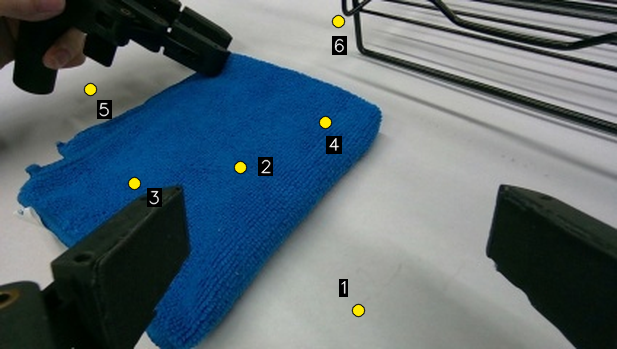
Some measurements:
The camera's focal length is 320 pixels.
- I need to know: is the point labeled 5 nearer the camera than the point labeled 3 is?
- No.
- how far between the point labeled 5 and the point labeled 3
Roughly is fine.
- 161mm.
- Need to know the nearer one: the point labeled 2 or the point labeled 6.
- The point labeled 2.
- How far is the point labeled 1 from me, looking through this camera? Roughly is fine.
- 128mm.
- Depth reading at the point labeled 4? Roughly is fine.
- 176mm.
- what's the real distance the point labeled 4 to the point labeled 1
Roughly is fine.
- 97mm.
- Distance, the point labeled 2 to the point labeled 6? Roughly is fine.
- 174mm.
